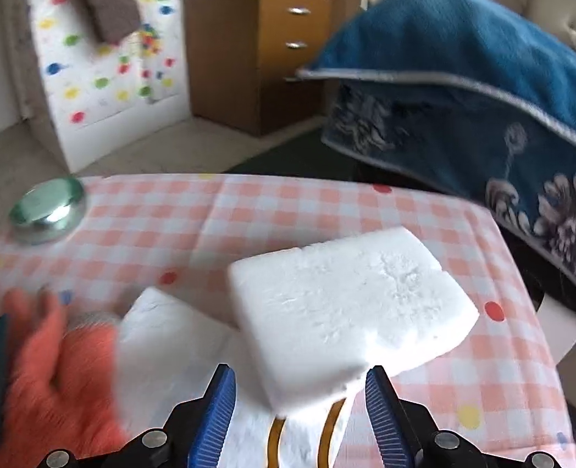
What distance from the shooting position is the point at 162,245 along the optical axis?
20.5cm

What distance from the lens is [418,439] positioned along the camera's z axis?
69mm

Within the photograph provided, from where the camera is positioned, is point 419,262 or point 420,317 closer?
point 420,317

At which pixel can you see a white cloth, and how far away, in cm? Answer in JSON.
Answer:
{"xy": [197, 346], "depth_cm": 14.4}

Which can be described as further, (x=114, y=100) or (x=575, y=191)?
(x=114, y=100)

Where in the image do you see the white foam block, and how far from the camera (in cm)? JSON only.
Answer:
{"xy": [350, 313], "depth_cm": 13.1}

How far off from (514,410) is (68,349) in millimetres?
211

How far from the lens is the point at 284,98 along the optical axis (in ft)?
4.139

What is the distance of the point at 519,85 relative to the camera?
21.9 centimetres

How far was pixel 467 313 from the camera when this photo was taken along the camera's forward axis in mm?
136

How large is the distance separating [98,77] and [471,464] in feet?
4.599

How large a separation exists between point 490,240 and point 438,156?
0.168 metres

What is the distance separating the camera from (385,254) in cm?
16.0

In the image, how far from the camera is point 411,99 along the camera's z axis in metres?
0.314

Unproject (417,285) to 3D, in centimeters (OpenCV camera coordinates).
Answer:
(5.9, 2.2, 14.5)

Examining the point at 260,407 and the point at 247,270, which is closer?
the point at 260,407

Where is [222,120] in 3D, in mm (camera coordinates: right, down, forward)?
(-271, -485, 1357)

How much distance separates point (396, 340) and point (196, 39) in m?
1.442

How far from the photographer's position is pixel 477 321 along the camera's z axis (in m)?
0.165
